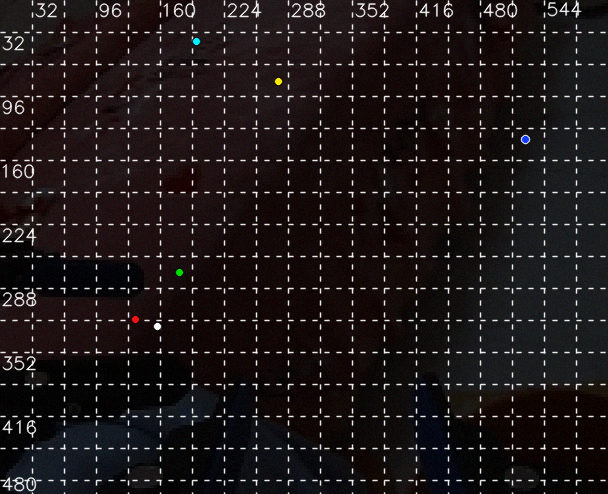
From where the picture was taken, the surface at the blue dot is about 104.5 centimetres away.
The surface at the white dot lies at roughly 39.2 centimetres from the camera.
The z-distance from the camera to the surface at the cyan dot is 90.0 centimetres.
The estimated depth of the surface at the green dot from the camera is 41.2 centimetres.
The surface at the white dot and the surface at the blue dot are 98.5 centimetres apart.
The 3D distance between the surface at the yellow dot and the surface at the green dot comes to 26.5 centimetres.
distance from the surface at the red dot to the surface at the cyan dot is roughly 71.1 centimetres
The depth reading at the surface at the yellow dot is 54.0 centimetres.
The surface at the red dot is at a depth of 38.5 centimetres.
